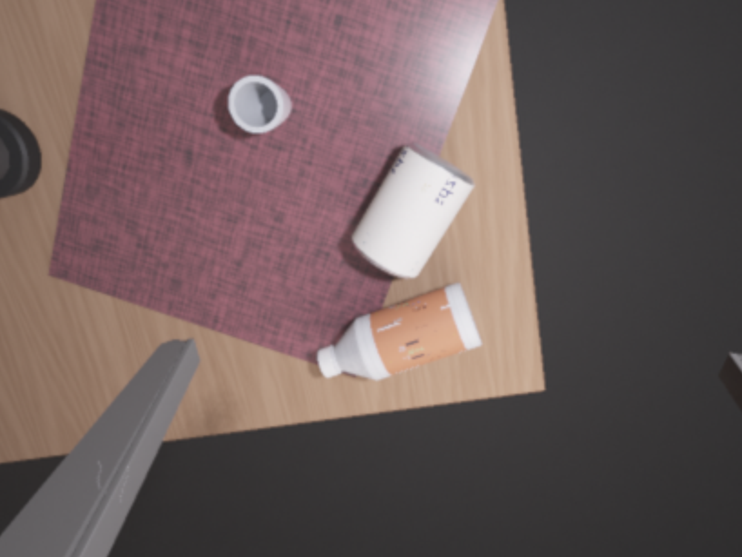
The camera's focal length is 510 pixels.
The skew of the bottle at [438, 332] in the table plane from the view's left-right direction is 22 degrees.
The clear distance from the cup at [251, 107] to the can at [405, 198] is 4in.
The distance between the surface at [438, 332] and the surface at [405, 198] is 5in.
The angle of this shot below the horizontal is 71 degrees.
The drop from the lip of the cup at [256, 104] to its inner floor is 2in.
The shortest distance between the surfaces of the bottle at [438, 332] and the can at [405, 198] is 1in.
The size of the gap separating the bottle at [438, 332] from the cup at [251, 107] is 8in.
